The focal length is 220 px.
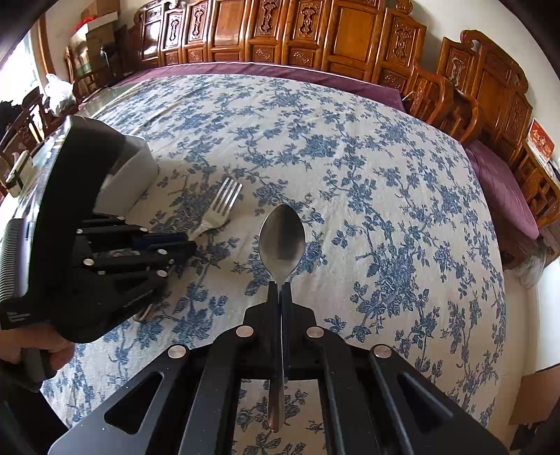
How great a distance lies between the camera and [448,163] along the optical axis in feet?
1.05

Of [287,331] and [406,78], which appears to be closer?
[287,331]

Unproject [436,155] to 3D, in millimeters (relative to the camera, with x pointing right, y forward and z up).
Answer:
(319, 326, 163)

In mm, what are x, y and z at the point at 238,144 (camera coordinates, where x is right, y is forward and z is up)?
(-59, 290, 133)

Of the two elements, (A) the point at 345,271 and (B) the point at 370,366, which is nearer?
(B) the point at 370,366

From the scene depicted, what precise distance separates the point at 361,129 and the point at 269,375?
395 millimetres

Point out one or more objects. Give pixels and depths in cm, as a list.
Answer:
- tray [130, 175]: 20.5 cm
- spoon [282, 242]: 13.3 cm
- fork [222, 207]: 23.0 cm
- table [385, 175]: 27.4 cm

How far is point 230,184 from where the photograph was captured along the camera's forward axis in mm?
248

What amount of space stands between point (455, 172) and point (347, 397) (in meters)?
0.46

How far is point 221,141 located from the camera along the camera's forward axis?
11.60 inches

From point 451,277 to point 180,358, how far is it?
0.28 m

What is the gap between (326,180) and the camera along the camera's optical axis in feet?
0.85

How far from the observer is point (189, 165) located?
26.6 cm

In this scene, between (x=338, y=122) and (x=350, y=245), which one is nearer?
(x=350, y=245)

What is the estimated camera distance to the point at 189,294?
18.0cm

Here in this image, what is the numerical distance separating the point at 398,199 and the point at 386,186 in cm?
2.5

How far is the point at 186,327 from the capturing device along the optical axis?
0.540 ft

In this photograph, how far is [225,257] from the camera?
0.660ft
